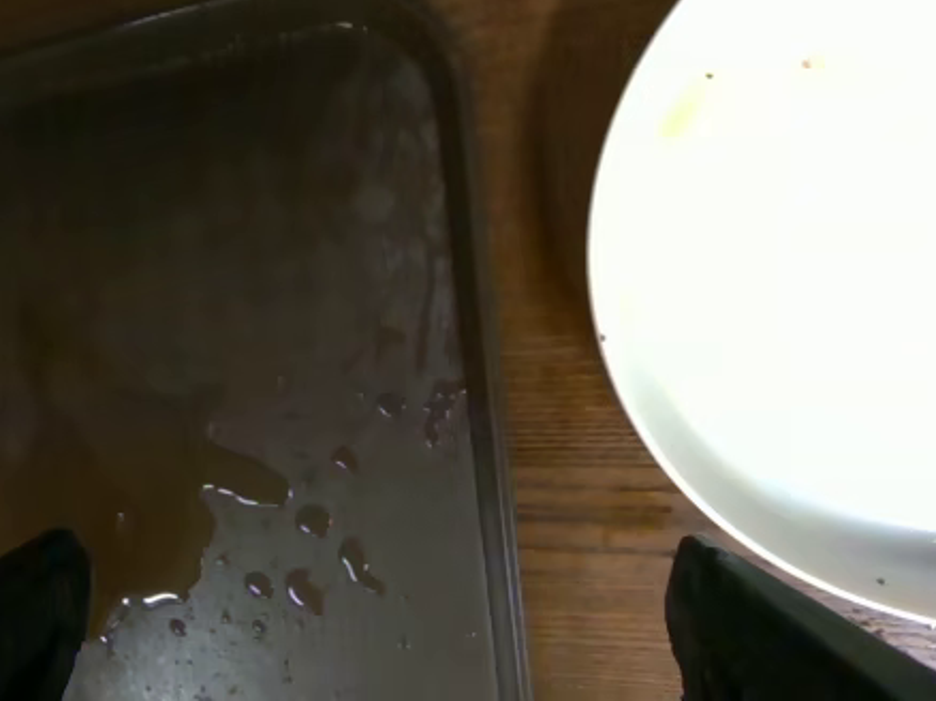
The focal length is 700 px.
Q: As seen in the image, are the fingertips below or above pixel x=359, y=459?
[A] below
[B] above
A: [A]
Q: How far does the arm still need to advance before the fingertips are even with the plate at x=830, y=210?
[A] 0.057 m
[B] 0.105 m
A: [B]
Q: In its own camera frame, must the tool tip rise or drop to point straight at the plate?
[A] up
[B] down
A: [A]
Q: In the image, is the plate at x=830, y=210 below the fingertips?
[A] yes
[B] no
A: [B]
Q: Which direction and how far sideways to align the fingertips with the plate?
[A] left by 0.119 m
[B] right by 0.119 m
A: [B]
